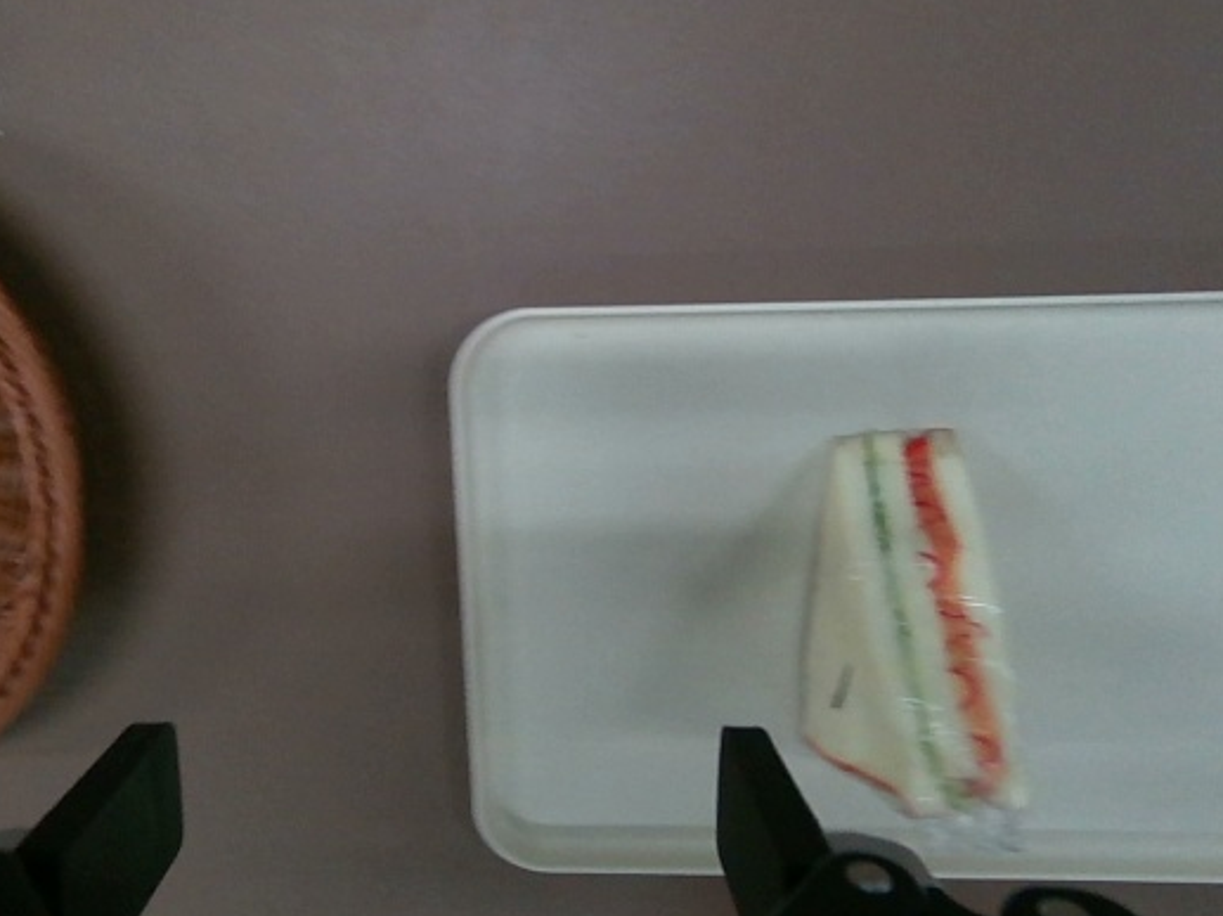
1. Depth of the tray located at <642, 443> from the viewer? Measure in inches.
15.1 inches
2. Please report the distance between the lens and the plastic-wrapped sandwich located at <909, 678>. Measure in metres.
0.322 metres
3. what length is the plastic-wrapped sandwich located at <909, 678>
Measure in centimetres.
14.5 centimetres
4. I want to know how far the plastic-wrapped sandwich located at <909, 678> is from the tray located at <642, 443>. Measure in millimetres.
135 millimetres
